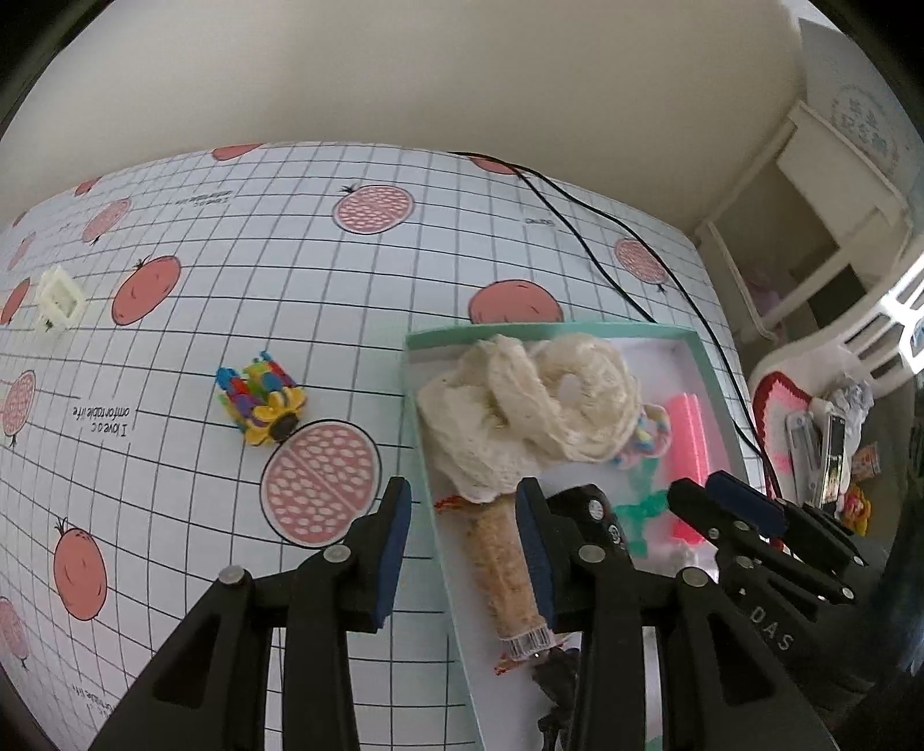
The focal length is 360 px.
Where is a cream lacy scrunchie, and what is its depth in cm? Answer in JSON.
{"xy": [511, 413], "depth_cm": 15.5}
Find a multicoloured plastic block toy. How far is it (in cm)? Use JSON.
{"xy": [264, 402], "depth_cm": 15.0}
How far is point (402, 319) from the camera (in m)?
0.218
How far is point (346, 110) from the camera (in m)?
0.310
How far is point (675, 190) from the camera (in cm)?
37.7
